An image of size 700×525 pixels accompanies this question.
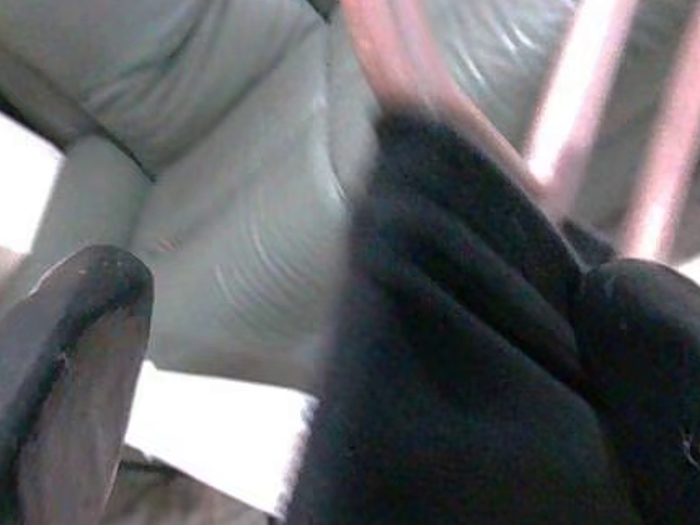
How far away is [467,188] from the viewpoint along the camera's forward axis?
0.095 metres

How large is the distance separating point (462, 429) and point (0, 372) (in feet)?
0.185

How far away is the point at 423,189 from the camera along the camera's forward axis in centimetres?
9.2

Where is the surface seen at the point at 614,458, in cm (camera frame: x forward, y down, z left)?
(9.2, 2.7, -3.6)

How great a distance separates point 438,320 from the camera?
8.9 cm

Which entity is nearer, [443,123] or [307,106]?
[443,123]

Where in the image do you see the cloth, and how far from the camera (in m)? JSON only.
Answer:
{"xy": [495, 432], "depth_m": 0.091}

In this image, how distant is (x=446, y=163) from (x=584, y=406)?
40 mm

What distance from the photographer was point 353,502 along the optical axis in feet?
0.247

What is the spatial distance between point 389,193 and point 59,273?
4.5 cm

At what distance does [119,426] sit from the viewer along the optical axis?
8.9 centimetres

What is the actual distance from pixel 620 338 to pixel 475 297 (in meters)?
0.020

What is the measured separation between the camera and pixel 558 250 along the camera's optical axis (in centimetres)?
10.8

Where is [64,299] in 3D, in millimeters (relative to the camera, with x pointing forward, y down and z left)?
(75, 4, 33)

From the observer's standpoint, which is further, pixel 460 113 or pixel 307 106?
pixel 307 106

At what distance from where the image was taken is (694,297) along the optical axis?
0.086m

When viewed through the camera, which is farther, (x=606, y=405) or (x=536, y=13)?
(x=536, y=13)

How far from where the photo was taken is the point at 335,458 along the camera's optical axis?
76mm
